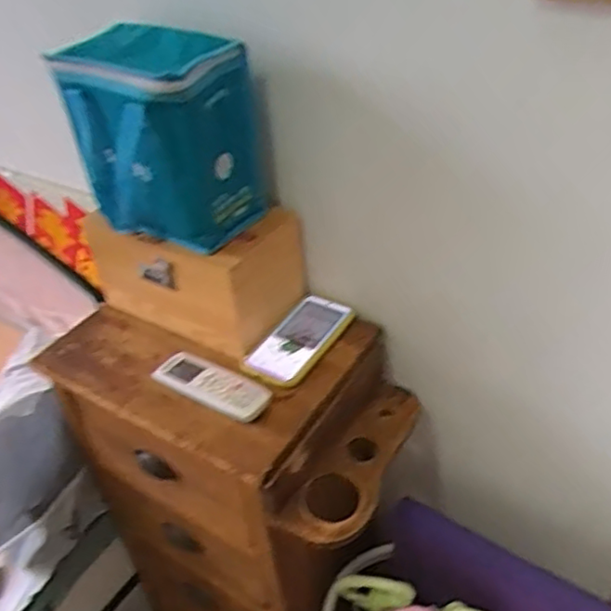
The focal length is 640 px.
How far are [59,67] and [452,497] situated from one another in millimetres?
799

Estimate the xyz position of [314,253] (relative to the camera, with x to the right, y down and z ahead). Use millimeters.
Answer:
(13, -78, 956)

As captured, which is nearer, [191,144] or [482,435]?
[191,144]

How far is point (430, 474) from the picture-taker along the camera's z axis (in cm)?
99.5

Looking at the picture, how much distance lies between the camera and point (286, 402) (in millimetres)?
791

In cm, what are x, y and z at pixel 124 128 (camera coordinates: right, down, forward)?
(-20.4, -20.0, 72.2)

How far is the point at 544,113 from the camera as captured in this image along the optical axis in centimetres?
78.8

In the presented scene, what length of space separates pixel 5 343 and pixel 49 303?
1.058 ft

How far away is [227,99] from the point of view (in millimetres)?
744

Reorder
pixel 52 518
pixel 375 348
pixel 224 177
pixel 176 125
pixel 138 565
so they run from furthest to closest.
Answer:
1. pixel 138 565
2. pixel 52 518
3. pixel 375 348
4. pixel 224 177
5. pixel 176 125

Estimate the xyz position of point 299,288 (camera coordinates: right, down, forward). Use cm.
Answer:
(-0.8, -2.4, 89.3)

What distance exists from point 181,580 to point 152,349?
477 mm

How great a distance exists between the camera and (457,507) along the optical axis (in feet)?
3.137

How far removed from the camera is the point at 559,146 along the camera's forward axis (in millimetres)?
805

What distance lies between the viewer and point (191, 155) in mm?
730

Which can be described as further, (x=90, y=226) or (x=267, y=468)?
(x=90, y=226)

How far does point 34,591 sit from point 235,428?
0.525 meters

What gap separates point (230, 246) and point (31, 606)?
0.697 metres

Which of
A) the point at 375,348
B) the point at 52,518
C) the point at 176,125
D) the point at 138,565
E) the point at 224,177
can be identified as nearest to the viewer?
the point at 176,125

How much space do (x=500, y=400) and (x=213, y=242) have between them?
47.9 cm

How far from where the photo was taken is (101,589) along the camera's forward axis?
1230 millimetres

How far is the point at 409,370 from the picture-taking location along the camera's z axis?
101.1 cm

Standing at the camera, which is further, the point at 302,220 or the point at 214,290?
the point at 302,220
